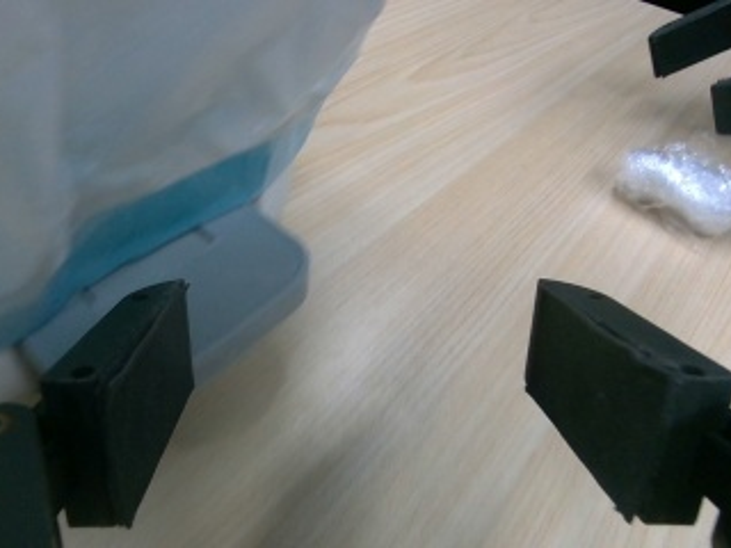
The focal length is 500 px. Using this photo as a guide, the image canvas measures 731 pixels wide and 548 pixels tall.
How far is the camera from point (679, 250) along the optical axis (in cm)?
21.8

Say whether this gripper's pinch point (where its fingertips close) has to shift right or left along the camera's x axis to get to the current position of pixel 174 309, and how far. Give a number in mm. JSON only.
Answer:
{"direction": "left", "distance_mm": 32}

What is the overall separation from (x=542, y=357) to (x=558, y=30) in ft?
1.137

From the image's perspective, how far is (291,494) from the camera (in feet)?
0.401

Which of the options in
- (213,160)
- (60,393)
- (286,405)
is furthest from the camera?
(286,405)

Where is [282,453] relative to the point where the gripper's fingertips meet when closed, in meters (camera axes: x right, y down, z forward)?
(-0.021, 0.039, 0.014)

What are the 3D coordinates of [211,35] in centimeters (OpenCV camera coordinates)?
(-2.3, -3.6, 7.3)

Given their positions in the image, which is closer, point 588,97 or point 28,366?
point 28,366

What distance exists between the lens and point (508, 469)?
0.453 feet

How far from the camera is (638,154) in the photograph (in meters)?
0.229

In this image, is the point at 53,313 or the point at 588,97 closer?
the point at 53,313

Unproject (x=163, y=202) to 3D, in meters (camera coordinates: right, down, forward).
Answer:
(-0.050, -0.018, 0.117)

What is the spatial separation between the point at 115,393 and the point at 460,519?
9.7 centimetres

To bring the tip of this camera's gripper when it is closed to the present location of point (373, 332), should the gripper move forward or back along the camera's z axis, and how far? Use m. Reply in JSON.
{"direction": "forward", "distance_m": 0.046}

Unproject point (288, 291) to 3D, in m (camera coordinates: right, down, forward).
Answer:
(-0.020, 0.004, 0.128)

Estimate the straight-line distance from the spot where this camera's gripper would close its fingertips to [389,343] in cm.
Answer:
4.7

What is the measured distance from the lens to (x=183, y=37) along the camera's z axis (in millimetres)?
71

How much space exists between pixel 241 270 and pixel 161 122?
2.13 inches

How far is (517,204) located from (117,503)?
19.3cm

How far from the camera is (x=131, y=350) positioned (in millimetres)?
69

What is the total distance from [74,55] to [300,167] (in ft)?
0.485

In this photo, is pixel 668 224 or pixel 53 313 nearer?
pixel 53 313

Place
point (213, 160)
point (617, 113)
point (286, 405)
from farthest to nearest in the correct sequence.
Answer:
point (617, 113)
point (286, 405)
point (213, 160)

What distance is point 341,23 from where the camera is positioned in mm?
89

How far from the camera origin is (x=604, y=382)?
0.258 feet

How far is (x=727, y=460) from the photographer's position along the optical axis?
65mm
